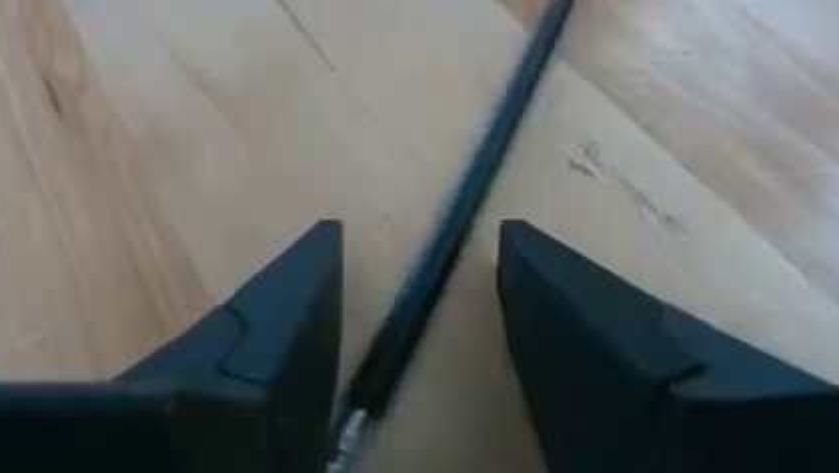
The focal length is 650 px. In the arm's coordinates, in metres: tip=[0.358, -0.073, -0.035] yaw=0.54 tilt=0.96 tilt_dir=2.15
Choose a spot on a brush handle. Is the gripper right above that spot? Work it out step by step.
Brush handle: pixel (393, 347)
Spot straight below the gripper: (426, 267)
Gap right in the picture ~ -0.007 m
Gap up in the picture ~ -0.015 m
Picture right, in the arm's axes = (cos(yaw), sin(yaw)) = (cos(0.54), sin(0.54)) = (0.858, 0.514)
Picture up, in the arm's axes = (-sin(yaw), cos(yaw)) = (-0.514, 0.858)
Move = gap right * picture right + gap up * picture up = -0.007 * (0.858, 0.514) + (-0.015) * (-0.514, 0.858) = (0.002, -0.016) m
Goal = tip + move = (0.358, -0.073) + (0.002, -0.016) = (0.360, -0.089) m
Length of the move = sqrt(0.002**2 + (-0.016)**2) = 0.016 m
Lined up (within 0.02 m)? 0.016 < 0.02, so yes
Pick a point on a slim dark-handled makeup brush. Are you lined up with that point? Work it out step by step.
Slim dark-handled makeup brush: pixel (499, 147)
Spot straight below the gripper: (426, 267)
Gap right in the picture ~ 0.016 m
Gap up in the picture ~ 0.024 m
Picture right, in the arm's axes = (cos(yaw), sin(yaw)) = (cos(0.54), sin(0.54)) = (0.858, 0.514)
Picture up, in the arm's axes = (-sin(yaw), cos(yaw)) = (-0.514, 0.858)
Move = gap right * picture right + gap up * picture up = 0.016 * (0.858, 0.514) + 0.024 * (-0.514, 0.858) = (0.001, 0.029) m
Goal = tip + move = (0.358, -0.073) + (0.001, 0.029) = (0.359, -0.044) m
Length of the move = sqrt(0.001**2 + 0.029**2) = 0.029 m
Lined up (within 0.02 m)? 0.029 >= 0.02, so no
